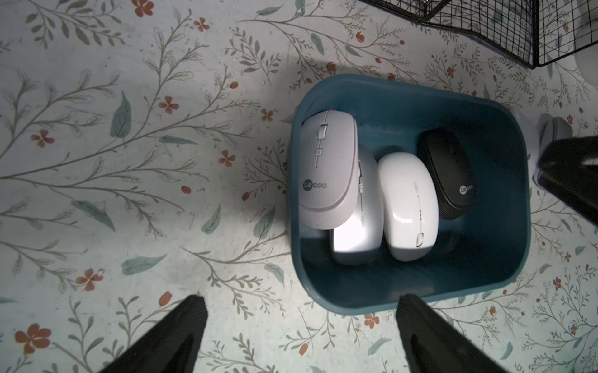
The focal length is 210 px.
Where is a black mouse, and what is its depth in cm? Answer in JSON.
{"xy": [448, 174], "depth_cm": 22.5}
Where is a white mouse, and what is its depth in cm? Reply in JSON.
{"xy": [326, 171], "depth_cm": 16.5}
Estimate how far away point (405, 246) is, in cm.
21.4
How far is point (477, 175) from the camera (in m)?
0.248
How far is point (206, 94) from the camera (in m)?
0.187
